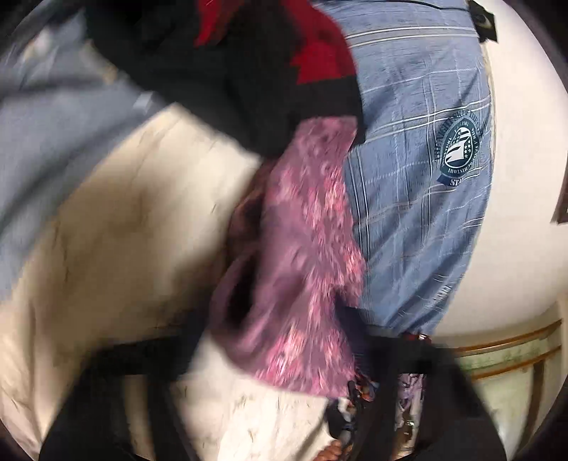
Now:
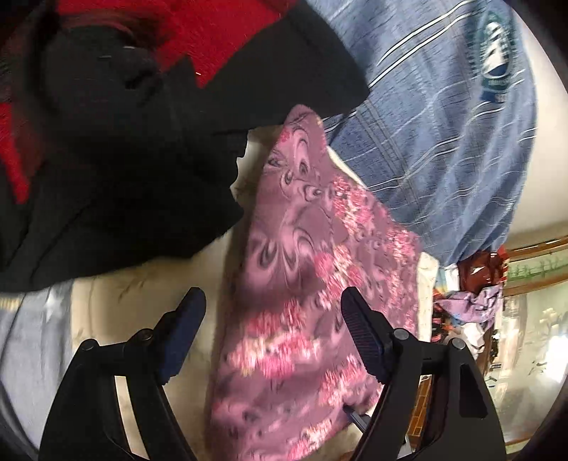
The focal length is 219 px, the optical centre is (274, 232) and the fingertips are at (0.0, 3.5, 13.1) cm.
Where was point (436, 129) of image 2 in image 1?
[397, 192]
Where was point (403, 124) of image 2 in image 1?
[376, 177]
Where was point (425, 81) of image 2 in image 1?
[400, 153]
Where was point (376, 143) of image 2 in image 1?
[354, 184]
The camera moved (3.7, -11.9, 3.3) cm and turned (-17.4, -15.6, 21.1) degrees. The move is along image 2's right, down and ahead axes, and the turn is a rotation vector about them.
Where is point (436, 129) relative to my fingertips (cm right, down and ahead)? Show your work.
Same point in image 1: (397, 192)
Lens distortion: too large to triangulate
Estimated depth ≈ 19.0 cm
Right of the camera ≈ 19.7 cm
Down from the camera ≈ -12.6 cm
From the fingertips = (right, down, depth) - fingertips = (19.7, -12.6, 19.0) - (0.0, 3.5, 13.1) = (19.7, -16.1, 5.9) cm
Would closing now pinch that exact spot? no
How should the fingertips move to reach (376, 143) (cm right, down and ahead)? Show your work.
Same point in image 1: (354, 184)
Lens distortion: significant, but it mostly cancels in the depth
Corrected for the turn = (354, 184) rotated by (17.4, 15.6, -21.1) degrees = (404, 44)
Shift in y = 44 - 143 = -99 px
Pixels from centre = 44 - 232 = -188 px
Depth = (focal length × move down - pixels from centre × move ahead) / shift = (219 × (-11.9) - (-188) × 3.3) / (-99) = (-2606.1 - (-620.4)) / (-99) = -1985.7 / (-99) = 20.1 cm
Right of the camera ≈ 10.9 cm
Down from the camera ≈ -9.5 cm
From the fingertips = (right, down, depth) - fingertips = (10.9, -9.5, 20.1) - (0.0, 3.5, 13.1) = (10.9, -13.0, 7.0) cm
Would closing now pinch that exact spot? no
